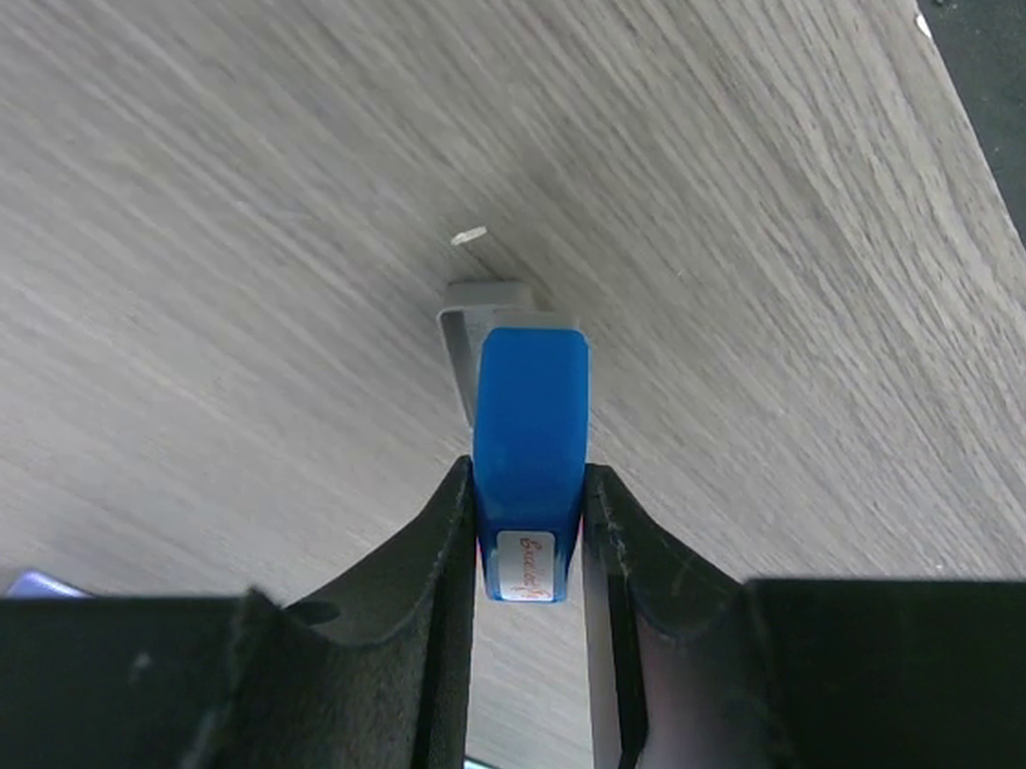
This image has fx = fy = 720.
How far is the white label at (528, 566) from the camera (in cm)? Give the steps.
Physical span ≈ 1.1 cm
Edges: (499, 566), (554, 566)
Span in the image = 554 - 499 = 55 px
Depth = focal length * physical span / span in the image = 720 * 1.1 / 55 = 14.4 cm
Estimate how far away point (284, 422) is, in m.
0.213
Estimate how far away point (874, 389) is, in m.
0.186
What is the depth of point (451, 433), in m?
0.211
